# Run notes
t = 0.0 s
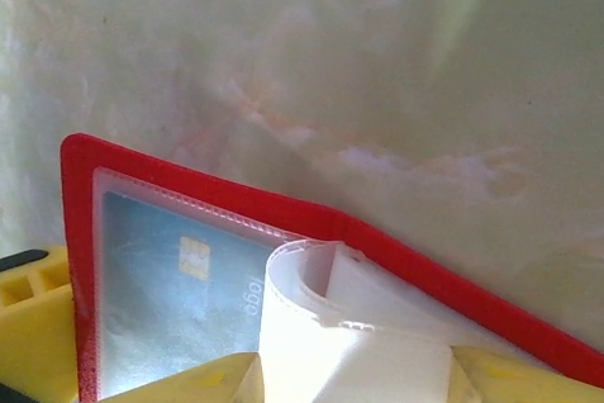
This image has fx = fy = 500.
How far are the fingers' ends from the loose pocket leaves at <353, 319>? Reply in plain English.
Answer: Straight-line range from the fingertips to the loose pocket leaves at <353, 319>: 0.5 in.
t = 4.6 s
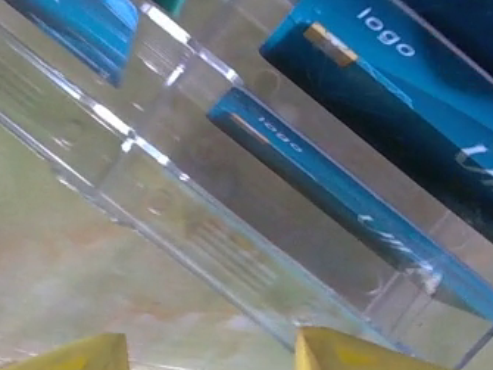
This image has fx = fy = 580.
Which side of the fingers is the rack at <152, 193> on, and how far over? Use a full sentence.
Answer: The arm's lateral step to align the jaws with the rack at <152, 193> is 0.7 in to the left.
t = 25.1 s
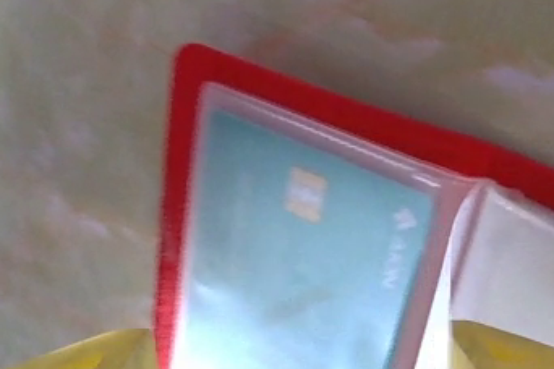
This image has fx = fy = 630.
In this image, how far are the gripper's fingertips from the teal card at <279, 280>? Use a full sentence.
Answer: From the fingertips, the distance to the teal card at <279, 280> comes to 2.0 in.
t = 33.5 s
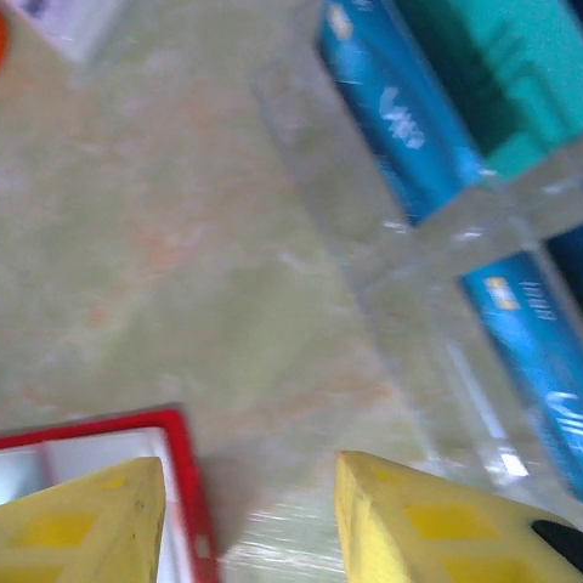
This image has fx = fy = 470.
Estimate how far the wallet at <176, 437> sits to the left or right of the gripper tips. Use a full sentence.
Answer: The horizontal offset in the image from the tool tip to the wallet at <176, 437> is 1.3 in to the left.
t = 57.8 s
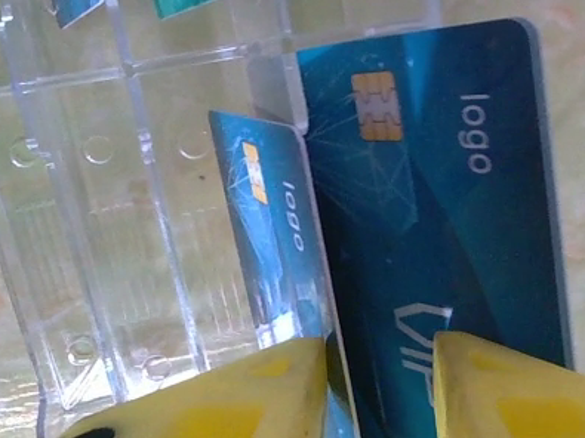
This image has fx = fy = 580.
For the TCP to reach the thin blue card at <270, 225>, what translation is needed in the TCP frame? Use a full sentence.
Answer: For the jaws to reach the thin blue card at <270, 225>, they need to travel 0.8 in to the left, 0.4 in up and 1.0 in forward.
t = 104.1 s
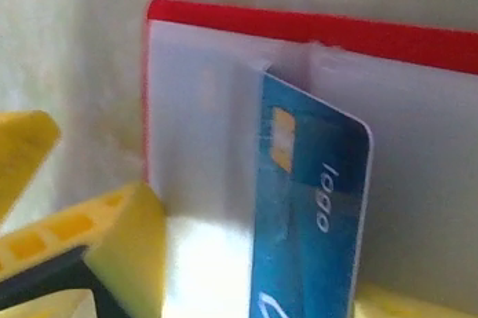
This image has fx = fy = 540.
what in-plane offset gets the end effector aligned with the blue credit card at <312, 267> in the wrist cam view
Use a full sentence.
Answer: In the wrist camera view, aligning the jaws with the blue credit card at <312, 267> takes a move of 0.7 in to the right and 0.1 in up.
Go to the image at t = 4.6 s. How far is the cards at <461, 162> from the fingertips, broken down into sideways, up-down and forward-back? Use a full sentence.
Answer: The three-part move needed to put the fingertips on the cards at <461, 162> is 2.1 in to the right, 0.6 in up and 1.5 in forward.
